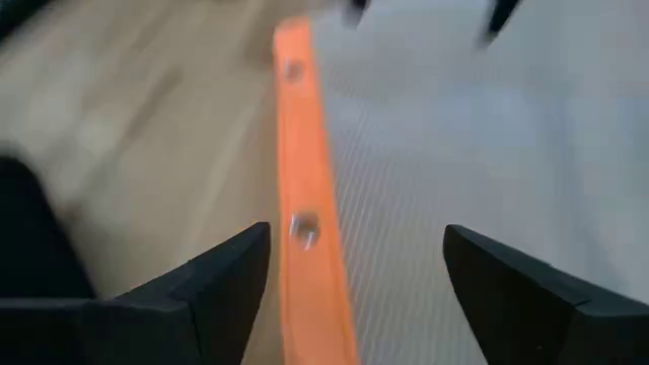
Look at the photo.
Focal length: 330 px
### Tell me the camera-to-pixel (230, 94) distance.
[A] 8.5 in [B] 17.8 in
A

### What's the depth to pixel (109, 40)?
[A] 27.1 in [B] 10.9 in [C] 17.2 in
B

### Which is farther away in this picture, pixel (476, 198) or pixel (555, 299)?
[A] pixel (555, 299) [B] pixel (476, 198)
B

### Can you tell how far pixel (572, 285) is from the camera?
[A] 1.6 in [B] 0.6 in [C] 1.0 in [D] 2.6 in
D

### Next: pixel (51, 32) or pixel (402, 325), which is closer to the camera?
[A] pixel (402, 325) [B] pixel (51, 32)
A

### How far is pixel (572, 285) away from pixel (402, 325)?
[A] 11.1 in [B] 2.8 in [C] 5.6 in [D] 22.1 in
B

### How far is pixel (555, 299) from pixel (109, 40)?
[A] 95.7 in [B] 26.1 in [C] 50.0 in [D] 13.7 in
D

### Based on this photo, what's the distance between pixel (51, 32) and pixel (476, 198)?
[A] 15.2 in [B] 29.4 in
A

